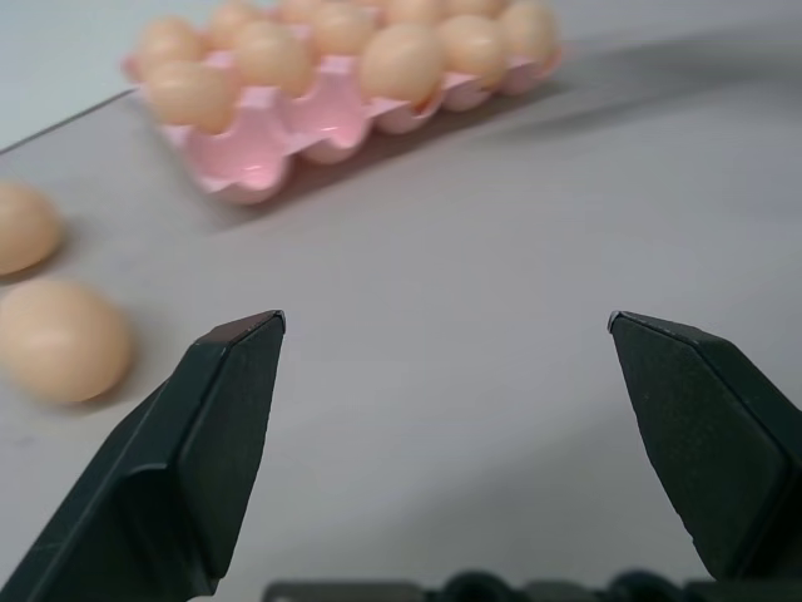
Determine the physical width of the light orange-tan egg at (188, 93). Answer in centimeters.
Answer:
Approximately 4.2 cm.
